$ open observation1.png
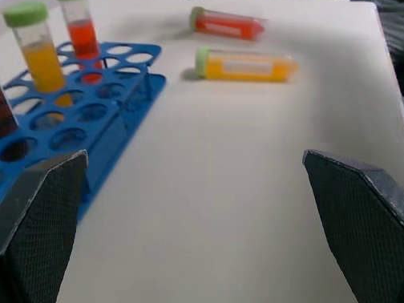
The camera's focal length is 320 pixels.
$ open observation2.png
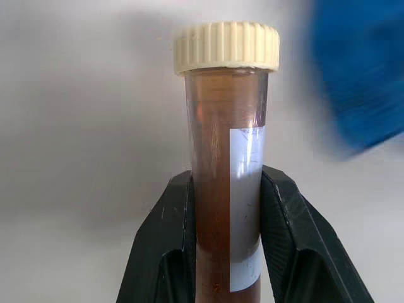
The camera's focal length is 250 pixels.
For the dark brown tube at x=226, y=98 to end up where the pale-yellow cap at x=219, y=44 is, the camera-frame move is 0.1 inches left, 0.5 inches up and 0.2 inches back.
